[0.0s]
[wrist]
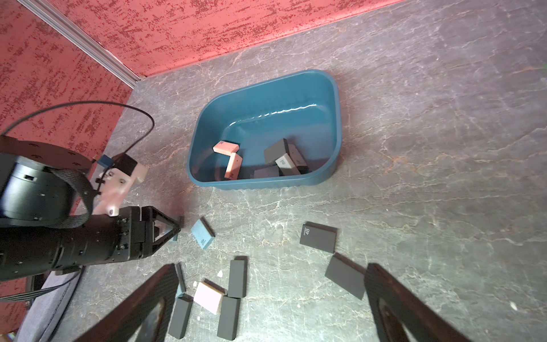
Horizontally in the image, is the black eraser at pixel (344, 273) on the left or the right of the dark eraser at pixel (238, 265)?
right
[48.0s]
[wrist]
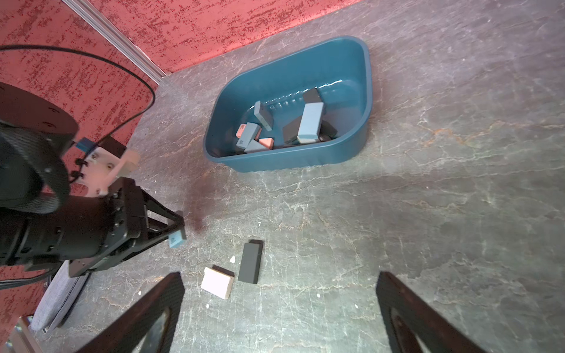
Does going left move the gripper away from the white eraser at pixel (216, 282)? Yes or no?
no
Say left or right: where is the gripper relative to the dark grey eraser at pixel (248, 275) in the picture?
right
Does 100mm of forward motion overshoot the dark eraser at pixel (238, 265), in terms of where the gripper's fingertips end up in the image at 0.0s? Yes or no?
no
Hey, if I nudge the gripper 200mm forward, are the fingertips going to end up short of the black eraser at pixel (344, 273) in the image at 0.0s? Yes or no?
no
